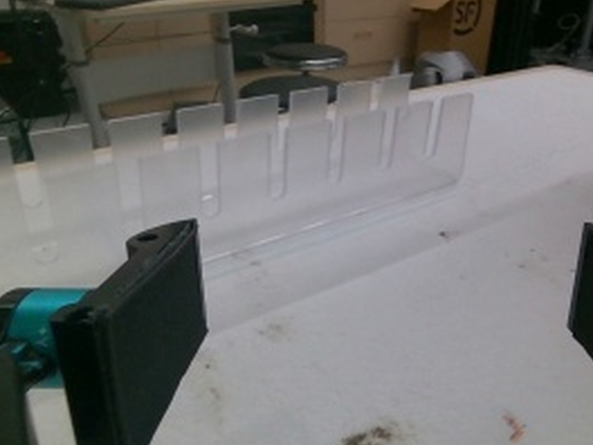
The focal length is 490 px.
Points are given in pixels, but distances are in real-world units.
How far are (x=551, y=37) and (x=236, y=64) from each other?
2.391m

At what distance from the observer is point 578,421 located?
17.4 cm

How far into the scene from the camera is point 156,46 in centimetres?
207.7

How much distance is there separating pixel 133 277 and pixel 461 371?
0.162 metres

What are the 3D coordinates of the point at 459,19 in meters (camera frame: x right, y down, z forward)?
(0.983, -1.227, 2.860)

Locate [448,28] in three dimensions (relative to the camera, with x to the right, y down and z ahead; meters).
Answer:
(0.919, -1.176, 2.876)

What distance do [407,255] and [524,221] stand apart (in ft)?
0.292

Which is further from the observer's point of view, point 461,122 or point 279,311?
point 461,122

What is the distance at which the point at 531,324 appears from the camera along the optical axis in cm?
22.0

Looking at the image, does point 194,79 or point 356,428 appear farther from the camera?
point 194,79

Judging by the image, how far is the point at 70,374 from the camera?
6.8 centimetres

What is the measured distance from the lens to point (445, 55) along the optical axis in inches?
97.13

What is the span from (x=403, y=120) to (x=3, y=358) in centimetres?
27.0

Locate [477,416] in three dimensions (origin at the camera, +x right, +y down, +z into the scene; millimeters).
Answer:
(69, 74, 179)

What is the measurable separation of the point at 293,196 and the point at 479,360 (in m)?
0.136

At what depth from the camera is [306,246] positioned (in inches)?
11.26

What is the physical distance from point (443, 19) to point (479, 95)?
8.733 feet

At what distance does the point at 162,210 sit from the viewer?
0.807 ft

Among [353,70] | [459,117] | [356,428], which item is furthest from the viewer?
[353,70]

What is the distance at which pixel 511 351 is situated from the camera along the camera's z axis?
0.206 meters

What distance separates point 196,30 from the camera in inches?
84.63

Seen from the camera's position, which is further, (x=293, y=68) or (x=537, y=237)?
(x=293, y=68)

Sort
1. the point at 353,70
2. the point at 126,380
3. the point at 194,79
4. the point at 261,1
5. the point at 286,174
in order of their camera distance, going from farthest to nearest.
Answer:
1. the point at 353,70
2. the point at 194,79
3. the point at 261,1
4. the point at 286,174
5. the point at 126,380
